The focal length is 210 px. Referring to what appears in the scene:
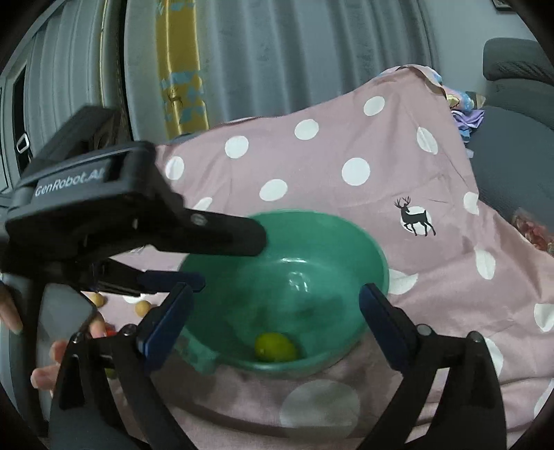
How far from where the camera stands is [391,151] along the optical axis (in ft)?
1.325

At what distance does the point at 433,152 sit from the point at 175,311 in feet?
1.667

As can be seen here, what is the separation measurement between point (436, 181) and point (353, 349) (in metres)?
0.373

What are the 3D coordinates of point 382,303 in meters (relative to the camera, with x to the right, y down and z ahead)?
(0.050, 0.037, 0.089)

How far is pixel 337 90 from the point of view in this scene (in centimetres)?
86.6

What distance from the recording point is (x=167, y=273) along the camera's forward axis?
149mm

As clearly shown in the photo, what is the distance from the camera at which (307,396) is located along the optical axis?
13.9 cm

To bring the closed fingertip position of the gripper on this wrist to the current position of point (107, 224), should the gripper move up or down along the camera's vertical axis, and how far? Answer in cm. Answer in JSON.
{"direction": "up", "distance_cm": 3.7}

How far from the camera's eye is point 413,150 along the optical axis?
37.1cm

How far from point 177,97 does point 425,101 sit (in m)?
1.006

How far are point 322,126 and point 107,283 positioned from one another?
55.3 centimetres

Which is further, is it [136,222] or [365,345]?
[365,345]

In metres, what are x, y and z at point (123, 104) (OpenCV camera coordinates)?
(-0.852, -0.673, 0.790)

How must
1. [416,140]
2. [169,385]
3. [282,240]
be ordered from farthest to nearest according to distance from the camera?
1. [416,140]
2. [282,240]
3. [169,385]

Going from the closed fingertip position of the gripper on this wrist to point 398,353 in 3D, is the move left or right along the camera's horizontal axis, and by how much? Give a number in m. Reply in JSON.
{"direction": "right", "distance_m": 0.048}

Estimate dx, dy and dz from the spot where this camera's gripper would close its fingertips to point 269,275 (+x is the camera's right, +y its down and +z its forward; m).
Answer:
(-0.013, 0.029, 0.150)

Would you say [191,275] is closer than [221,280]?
Yes

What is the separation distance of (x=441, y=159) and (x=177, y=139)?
0.758m

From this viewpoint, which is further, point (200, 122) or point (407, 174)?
point (200, 122)

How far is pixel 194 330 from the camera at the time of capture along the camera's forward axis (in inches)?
6.25

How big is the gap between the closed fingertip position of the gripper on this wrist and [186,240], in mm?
70

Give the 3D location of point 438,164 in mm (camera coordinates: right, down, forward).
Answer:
(345, -131, 345)

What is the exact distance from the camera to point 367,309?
0.328 feet

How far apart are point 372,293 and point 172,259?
356mm

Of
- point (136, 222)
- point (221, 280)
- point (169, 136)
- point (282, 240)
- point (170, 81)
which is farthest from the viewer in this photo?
point (169, 136)

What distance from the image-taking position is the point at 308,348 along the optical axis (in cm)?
18.4

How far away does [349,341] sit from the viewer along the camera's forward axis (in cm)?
12.4
